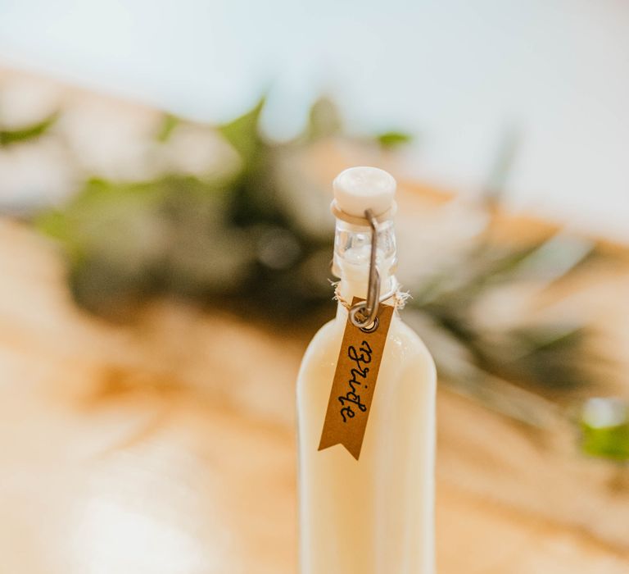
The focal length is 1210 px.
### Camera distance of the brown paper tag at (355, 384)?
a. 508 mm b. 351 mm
a. 508 mm

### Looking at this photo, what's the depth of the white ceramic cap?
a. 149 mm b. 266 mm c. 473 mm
c. 473 mm

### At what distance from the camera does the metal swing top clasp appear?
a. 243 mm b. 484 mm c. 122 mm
b. 484 mm

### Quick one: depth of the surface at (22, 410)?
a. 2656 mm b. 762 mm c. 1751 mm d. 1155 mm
b. 762 mm

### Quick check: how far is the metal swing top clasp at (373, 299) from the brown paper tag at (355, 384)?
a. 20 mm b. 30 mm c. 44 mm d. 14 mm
c. 44 mm

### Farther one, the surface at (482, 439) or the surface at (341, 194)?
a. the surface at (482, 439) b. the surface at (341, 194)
a. the surface at (482, 439)

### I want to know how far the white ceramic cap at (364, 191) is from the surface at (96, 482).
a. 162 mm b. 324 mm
b. 324 mm

